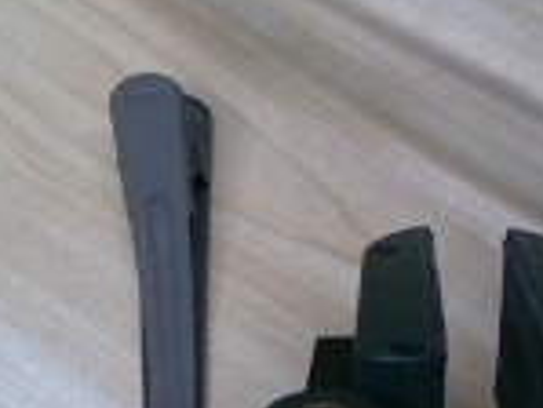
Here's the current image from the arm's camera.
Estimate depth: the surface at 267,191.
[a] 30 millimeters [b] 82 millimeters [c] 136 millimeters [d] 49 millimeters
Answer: [c]
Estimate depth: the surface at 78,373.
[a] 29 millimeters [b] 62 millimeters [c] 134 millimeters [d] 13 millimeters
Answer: [c]
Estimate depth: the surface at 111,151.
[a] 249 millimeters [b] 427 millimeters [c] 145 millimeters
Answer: [c]
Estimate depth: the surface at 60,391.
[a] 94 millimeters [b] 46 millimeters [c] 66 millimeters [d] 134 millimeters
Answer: [d]
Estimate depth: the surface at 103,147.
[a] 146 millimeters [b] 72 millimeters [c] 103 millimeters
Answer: [a]
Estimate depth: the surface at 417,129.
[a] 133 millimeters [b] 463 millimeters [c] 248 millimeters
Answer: [a]
